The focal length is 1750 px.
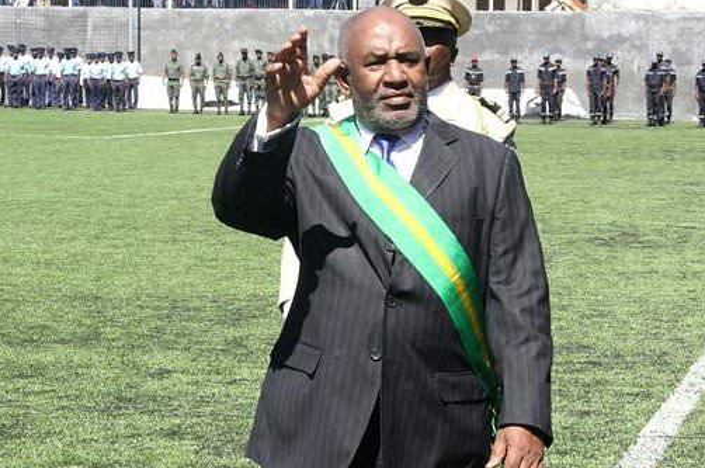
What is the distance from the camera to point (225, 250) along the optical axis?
14.9 meters

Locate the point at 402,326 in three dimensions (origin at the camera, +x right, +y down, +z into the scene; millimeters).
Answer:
(112, 209, 3957)

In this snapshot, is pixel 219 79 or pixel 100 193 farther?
pixel 219 79

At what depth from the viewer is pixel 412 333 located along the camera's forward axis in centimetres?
396

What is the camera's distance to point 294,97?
3853mm

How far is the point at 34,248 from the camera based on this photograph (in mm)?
14771

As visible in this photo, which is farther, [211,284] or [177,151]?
[177,151]

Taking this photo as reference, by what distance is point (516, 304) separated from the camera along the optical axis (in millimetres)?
3969

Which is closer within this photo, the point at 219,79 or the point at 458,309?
the point at 458,309

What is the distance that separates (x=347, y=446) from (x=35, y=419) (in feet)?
14.0

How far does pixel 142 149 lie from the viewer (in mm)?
28820

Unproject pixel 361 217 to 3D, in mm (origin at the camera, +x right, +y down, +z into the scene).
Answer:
(21, -38, 4008)

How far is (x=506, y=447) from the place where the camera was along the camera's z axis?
3951mm

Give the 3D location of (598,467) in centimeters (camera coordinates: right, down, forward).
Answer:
(100, 94, 708)

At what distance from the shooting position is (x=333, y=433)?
3.97 m

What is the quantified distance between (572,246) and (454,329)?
1142cm

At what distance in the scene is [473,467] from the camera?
4.04m

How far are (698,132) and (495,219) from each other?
34.6 meters

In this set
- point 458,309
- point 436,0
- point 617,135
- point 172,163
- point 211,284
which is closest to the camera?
point 458,309

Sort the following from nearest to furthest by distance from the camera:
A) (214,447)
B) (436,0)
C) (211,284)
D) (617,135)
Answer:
(436,0)
(214,447)
(211,284)
(617,135)

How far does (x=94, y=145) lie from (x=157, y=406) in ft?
72.1

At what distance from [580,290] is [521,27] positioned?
3605cm

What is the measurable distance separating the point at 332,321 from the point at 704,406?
4646 mm
